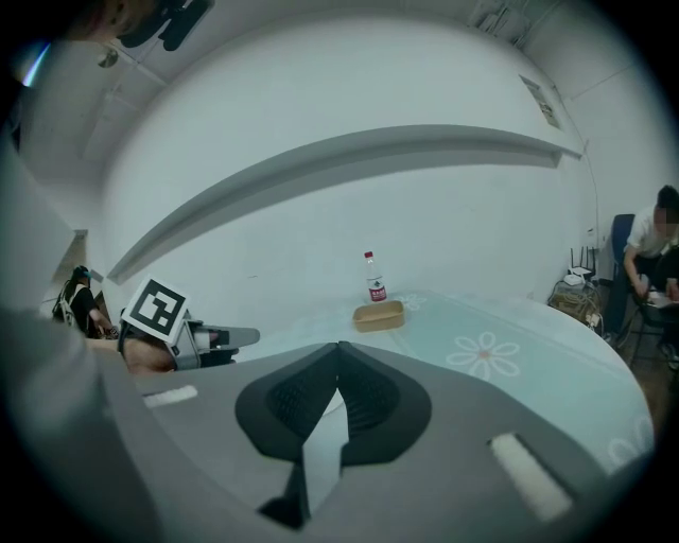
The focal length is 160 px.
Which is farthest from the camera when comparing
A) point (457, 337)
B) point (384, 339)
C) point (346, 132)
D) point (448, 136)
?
point (448, 136)

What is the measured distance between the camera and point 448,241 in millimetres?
773

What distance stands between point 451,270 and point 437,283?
4.32 inches

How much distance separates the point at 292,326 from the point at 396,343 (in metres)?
0.46

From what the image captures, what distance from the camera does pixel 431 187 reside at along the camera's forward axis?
745mm

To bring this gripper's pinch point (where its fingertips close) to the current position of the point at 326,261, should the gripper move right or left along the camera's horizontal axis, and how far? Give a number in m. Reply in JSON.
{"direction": "left", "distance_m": 0.064}

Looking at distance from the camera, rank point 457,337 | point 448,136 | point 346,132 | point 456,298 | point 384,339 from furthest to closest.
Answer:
point 448,136 → point 346,132 → point 456,298 → point 384,339 → point 457,337

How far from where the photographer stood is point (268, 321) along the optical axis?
880mm

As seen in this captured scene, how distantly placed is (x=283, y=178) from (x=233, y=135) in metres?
0.37

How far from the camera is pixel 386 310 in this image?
1.846 ft

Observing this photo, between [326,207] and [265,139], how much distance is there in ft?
1.48

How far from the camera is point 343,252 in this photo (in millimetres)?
810

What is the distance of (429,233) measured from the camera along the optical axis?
775mm

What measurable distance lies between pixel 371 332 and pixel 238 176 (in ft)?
3.01

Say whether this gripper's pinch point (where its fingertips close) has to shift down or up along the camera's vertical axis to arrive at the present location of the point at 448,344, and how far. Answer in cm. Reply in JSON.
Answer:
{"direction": "down", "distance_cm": 12.9}

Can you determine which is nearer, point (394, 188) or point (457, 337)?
point (457, 337)

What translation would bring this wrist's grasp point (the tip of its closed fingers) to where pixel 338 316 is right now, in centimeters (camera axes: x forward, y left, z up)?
(55.9, -0.2, -15.2)

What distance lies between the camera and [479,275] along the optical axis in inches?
30.80

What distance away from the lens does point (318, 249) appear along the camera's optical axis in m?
0.81

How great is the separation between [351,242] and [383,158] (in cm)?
49.0

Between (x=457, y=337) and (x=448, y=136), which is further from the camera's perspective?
(x=448, y=136)

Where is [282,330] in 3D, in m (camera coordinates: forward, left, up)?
(0.653, 0.250, -0.270)

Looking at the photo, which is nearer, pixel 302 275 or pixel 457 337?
pixel 457 337

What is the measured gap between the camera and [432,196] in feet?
2.46

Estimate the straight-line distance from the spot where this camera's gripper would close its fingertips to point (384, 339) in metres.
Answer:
0.38

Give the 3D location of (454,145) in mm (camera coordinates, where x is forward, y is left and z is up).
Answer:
(702, -692, 743)

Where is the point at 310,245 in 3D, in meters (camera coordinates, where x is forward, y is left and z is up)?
(0.815, 0.154, 0.120)
